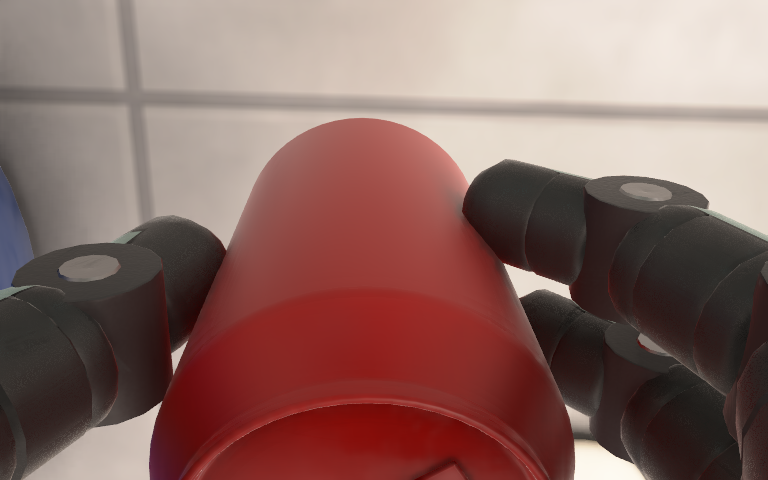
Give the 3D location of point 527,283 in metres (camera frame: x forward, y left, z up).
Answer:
(0.436, -0.088, -0.027)

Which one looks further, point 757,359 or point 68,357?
point 68,357

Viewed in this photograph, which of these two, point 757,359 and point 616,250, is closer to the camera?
point 757,359

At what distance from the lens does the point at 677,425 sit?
0.119 m

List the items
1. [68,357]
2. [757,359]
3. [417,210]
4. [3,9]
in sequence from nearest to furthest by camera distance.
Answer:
1. [757,359]
2. [68,357]
3. [417,210]
4. [3,9]

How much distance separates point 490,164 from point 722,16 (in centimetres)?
14.4

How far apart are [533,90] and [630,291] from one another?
0.959ft

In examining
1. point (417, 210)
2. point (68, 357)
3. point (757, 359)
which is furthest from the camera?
point (417, 210)

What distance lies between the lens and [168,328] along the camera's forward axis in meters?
0.129

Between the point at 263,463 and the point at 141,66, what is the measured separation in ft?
1.086

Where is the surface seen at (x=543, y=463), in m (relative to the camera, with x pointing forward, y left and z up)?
(0.095, -0.021, -0.030)

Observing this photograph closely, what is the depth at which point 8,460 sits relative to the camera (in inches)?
3.82

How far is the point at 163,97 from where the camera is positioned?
15.15 inches

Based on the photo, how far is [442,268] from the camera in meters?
0.110

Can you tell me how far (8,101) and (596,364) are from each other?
1.178 feet

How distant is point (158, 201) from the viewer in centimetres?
40.7

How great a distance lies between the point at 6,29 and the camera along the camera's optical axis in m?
0.369

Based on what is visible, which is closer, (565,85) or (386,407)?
(386,407)

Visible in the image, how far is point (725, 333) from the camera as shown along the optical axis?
0.318ft

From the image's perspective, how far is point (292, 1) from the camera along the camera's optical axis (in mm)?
368

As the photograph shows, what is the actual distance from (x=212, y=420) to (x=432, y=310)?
3.2 centimetres

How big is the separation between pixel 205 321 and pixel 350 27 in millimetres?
290

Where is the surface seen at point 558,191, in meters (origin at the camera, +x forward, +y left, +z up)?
(0.131, -0.032, 0.009)
